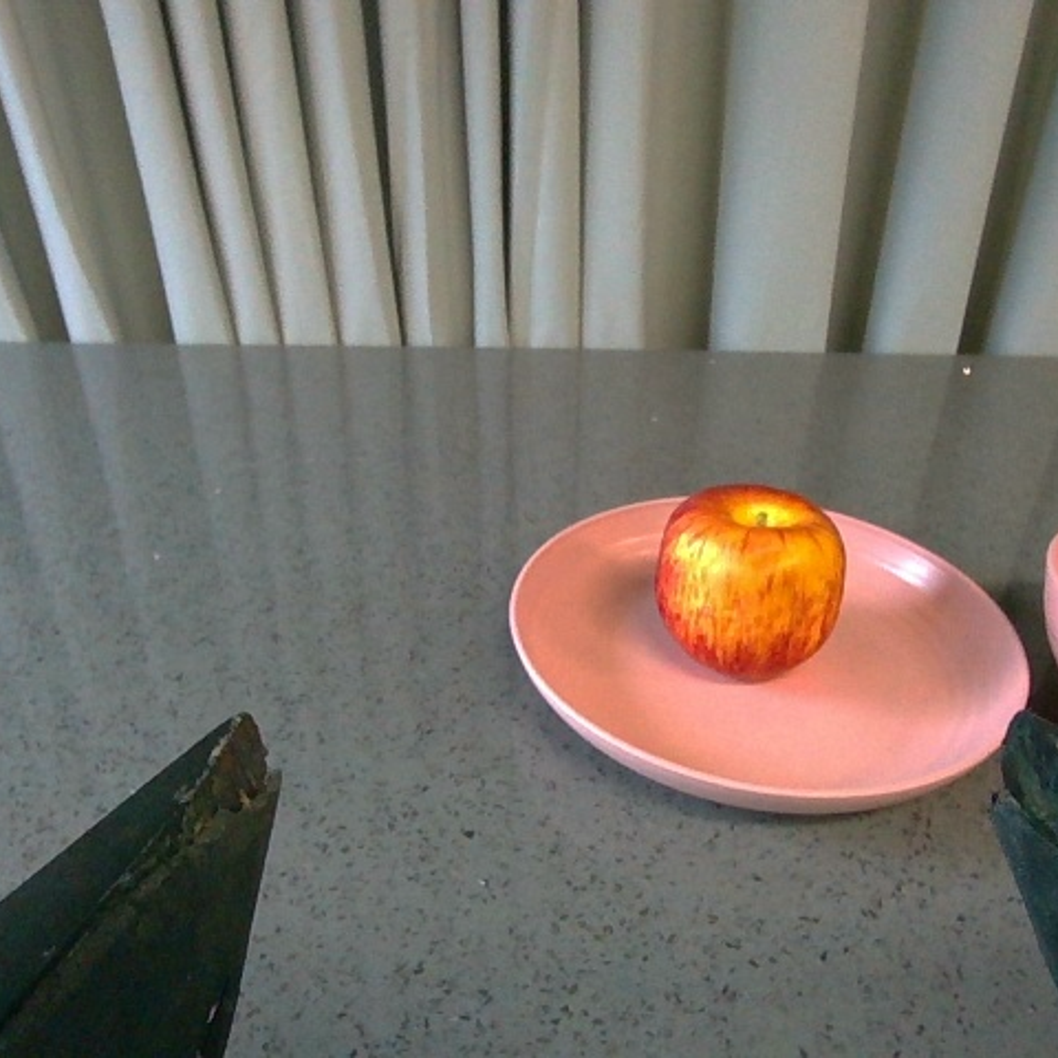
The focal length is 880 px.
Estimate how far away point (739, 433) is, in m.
0.572
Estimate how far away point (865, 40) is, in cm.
60.5
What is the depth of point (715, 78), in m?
0.631
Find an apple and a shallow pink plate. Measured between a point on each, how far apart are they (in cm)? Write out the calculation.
Apple: pixel (752, 560), depth ≈ 31.0 cm
Shallow pink plate: pixel (909, 695), depth ≈ 33.3 cm
Gap in the image plane ≈ 8.4 cm
Depth gap = 33.3 - 31.0 = 2.3 cm
Total distance = √(gap in the image plane² + depth gap²) = √(8.4² + 2.3²) = 8.7 cm
